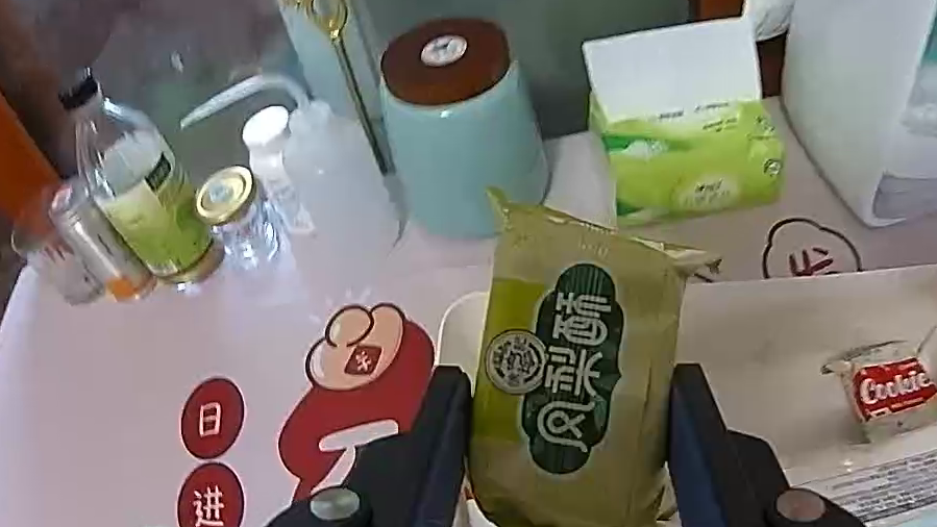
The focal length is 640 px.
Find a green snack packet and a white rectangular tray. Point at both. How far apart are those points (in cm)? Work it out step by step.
Green snack packet: pixel (587, 305), depth ≈ 10.3 cm
White rectangular tray: pixel (760, 337), depth ≈ 35.5 cm
Offset in the image plane ≈ 12.4 cm
Depth offset = 35.5 - 10.3 = 25.2 cm
Straight-line distance = √(offset in the image plane² + depth offset²) = √(12.4² + 25.2²) = 28.1 cm
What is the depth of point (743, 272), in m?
0.42
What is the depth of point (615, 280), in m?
0.10
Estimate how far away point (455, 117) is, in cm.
38.1
